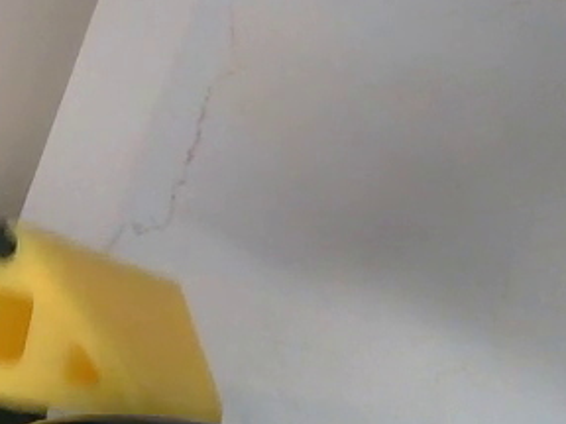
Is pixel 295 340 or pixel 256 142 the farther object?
pixel 256 142

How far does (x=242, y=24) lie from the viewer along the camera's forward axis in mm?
424

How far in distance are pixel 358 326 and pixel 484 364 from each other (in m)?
0.057

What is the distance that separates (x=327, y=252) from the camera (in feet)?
1.099

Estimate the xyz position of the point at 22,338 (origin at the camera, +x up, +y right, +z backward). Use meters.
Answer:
(-0.018, -0.037, -0.106)

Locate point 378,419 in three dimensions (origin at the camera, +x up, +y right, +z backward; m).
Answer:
(-0.078, 0.035, -0.295)

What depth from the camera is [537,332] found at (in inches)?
10.25

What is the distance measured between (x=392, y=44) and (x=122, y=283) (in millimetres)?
252

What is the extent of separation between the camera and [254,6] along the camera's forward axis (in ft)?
1.378

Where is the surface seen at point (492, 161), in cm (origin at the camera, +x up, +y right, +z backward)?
(1.7, 7.3, -28.9)

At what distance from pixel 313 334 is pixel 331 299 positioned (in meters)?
0.017

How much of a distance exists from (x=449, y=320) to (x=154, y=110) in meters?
0.254

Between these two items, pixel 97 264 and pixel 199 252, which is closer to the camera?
pixel 97 264

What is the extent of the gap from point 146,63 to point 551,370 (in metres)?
0.328

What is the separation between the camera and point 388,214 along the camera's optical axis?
0.317 m

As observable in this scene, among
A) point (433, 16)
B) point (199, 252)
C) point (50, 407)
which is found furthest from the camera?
point (199, 252)

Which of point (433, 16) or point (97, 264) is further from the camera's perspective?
point (433, 16)

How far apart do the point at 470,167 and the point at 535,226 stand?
3.5cm

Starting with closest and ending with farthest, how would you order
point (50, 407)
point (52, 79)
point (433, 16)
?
point (50, 407), point (433, 16), point (52, 79)

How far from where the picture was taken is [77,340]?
0.099 meters

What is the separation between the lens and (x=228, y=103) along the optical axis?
1.363 ft

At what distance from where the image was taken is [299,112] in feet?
1.217

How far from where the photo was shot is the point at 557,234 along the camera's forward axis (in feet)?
0.867
